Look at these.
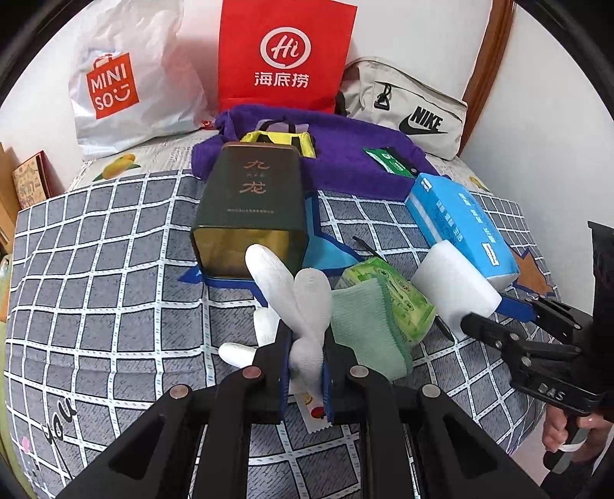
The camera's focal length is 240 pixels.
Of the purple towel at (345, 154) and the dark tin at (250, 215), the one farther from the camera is the purple towel.
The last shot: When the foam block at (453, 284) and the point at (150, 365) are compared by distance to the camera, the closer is the point at (150, 365).
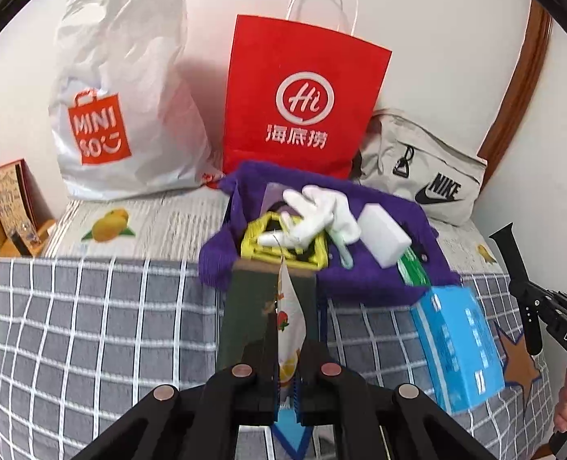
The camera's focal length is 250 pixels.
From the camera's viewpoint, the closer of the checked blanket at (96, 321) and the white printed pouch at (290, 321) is the white printed pouch.
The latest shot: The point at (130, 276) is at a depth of 9.1 inches.
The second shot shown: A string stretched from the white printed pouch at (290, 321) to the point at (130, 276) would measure 8.4 inches.
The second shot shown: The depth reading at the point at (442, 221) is 19.3 inches.
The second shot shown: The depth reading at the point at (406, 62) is 15.8 inches.
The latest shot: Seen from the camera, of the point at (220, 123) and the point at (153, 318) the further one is the point at (220, 123).
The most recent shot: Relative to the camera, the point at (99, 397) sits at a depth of 5.7 inches.
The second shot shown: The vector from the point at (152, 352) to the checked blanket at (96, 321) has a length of 3.0 inches.
